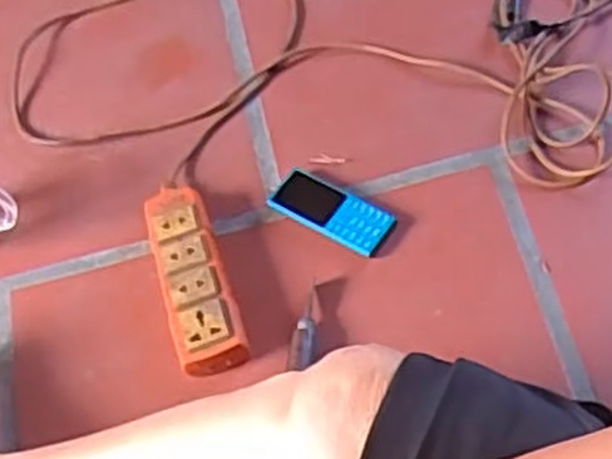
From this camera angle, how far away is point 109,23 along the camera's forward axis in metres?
1.125

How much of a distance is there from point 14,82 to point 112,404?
1.487 feet

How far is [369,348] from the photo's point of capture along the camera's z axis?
1.904ft

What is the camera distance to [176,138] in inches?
39.42

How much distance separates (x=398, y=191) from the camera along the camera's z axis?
908 mm

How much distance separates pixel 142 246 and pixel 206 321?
0.489 ft

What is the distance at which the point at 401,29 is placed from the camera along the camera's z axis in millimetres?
1021

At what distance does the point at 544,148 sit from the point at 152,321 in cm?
43.1

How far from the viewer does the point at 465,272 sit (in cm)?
84.0

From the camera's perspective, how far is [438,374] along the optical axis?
1.869ft

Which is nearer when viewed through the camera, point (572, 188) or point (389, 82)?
point (572, 188)

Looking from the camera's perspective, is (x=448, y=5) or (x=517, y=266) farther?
(x=448, y=5)

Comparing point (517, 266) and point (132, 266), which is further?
point (132, 266)

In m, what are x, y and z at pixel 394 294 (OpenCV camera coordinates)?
(0.086, 0.062, 0.844)

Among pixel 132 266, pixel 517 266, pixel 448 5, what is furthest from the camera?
pixel 448 5

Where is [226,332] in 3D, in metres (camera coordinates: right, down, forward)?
(-0.070, 0.095, 0.817)

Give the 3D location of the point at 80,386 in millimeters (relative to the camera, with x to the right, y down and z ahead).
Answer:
(-203, 147, 845)

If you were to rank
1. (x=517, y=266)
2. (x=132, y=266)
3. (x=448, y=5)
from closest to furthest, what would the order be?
1. (x=517, y=266)
2. (x=132, y=266)
3. (x=448, y=5)

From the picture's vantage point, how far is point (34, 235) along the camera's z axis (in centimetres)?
97.1

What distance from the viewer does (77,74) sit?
1094 millimetres

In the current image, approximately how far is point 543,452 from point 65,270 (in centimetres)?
59.5

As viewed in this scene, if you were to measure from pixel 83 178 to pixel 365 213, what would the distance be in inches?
12.41

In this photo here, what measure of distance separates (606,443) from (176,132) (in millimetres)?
650
